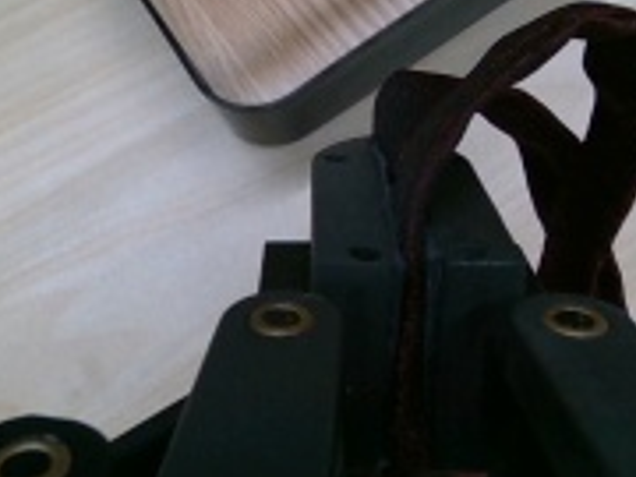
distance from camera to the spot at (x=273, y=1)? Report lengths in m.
Around 0.228 m.
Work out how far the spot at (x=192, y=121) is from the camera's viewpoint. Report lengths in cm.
Maybe 23.3 cm.
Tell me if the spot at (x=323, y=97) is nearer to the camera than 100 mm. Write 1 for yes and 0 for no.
0
